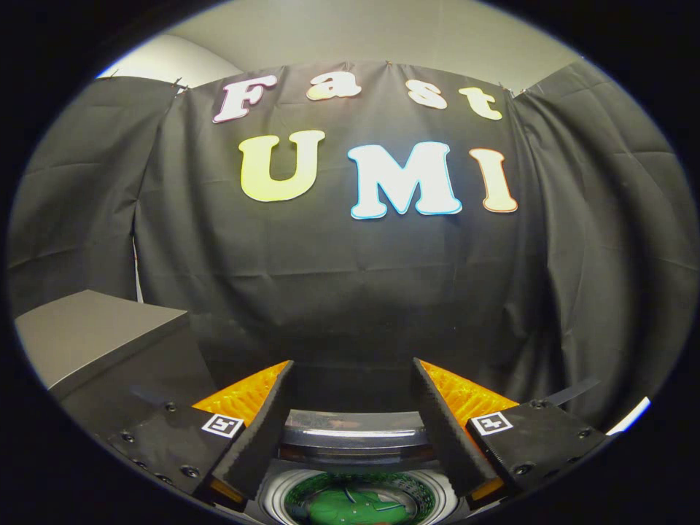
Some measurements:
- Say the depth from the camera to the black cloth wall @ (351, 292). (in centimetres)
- Its depth is about 72.8 centimetres.
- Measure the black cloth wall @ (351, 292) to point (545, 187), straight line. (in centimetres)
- Close to 85.2 centimetres.
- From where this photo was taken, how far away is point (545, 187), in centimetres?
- Somewhere near 62.8 centimetres.
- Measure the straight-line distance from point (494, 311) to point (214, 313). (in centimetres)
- The distance is about 101.7 centimetres.
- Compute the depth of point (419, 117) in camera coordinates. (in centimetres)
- Close to 70.5 centimetres.
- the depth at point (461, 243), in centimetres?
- Approximately 71.0 centimetres.
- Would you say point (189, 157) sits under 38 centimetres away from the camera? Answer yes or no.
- No.
